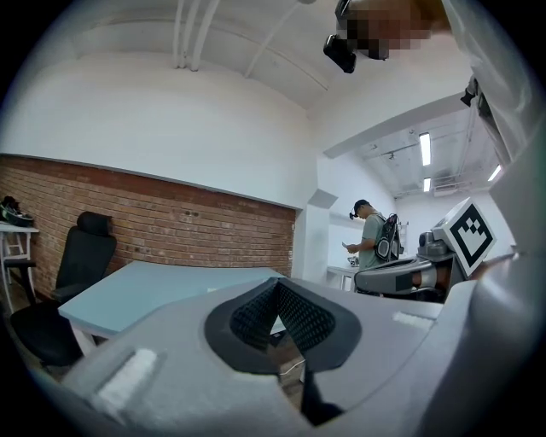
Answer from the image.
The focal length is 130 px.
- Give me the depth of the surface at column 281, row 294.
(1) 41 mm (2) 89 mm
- 2
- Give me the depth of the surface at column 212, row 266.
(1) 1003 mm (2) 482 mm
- 1
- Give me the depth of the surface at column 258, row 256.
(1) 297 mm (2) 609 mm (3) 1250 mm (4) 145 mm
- 3
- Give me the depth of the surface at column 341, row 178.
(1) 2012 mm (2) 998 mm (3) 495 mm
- 1
